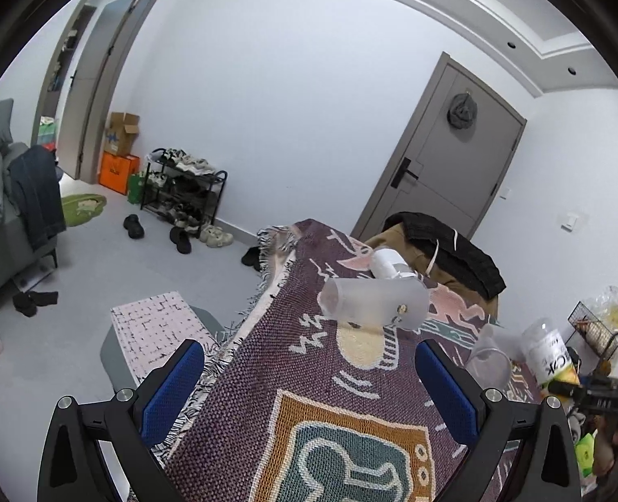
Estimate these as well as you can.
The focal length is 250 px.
Which is the far one, pixel (455,263) or pixel (101,364)?

Pixel (455,263) sits farther back.

Which sits closer to the camera, pixel (130,207) or pixel (344,74), in this frame?

Pixel (344,74) is nearer.

ok so pixel (394,81) and pixel (203,320), which one is further away from the camera in this shot

That would be pixel (394,81).

is pixel (288,453) further away than 7 cm from cam

Yes

dist pixel (130,207) to pixel (344,74)? (in centimetres)

It comes to 194.1 cm.

